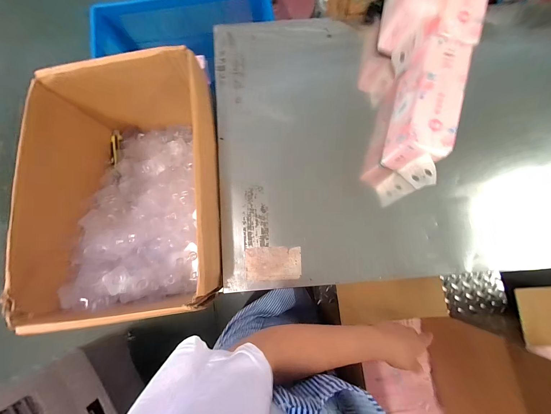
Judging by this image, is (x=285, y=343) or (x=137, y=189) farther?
(x=137, y=189)

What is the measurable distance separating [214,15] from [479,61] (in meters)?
1.393

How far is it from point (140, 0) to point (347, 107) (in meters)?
1.103

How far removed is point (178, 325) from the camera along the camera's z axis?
4.102ft

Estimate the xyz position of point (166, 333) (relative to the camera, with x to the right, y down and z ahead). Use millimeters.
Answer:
(-573, 664, 1228)

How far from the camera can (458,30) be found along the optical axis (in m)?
0.491

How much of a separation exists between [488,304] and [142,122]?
1.338 m

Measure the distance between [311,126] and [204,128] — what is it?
1.205 feet

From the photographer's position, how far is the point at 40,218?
20.89 inches

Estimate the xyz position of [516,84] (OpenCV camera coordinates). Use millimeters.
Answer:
(1042, -528, 1007)

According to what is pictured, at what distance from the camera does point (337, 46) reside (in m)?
0.650

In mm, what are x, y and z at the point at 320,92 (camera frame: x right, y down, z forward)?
(139, -352, 714)

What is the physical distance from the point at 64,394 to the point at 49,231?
0.649 meters

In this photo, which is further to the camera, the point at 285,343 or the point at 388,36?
the point at 388,36

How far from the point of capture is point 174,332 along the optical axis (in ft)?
4.061

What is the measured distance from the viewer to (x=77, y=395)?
814 mm

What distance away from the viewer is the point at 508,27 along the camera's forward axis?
43.87 inches

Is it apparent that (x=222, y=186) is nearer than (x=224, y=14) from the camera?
Yes

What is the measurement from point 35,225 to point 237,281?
466 millimetres

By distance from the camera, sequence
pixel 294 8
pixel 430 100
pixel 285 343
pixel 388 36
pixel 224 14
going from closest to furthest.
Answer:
pixel 285 343
pixel 430 100
pixel 388 36
pixel 224 14
pixel 294 8

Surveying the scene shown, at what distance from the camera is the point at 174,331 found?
48.71 inches

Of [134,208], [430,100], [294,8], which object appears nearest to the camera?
[430,100]

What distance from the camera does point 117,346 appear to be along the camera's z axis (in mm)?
1141
